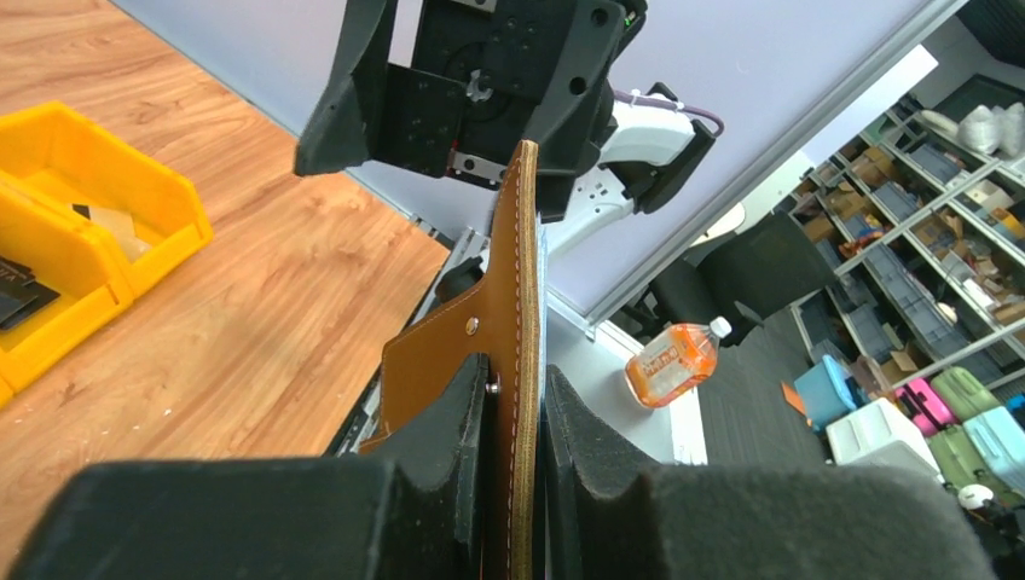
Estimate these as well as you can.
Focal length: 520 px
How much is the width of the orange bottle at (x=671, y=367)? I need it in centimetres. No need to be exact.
around 10 centimetres

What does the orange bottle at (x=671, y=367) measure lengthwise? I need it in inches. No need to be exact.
around 8 inches

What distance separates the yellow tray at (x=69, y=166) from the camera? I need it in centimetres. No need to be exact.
around 53 centimetres

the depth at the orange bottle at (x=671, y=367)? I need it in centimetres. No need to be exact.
around 88 centimetres

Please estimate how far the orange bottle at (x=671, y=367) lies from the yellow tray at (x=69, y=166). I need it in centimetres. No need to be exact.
around 84 centimetres

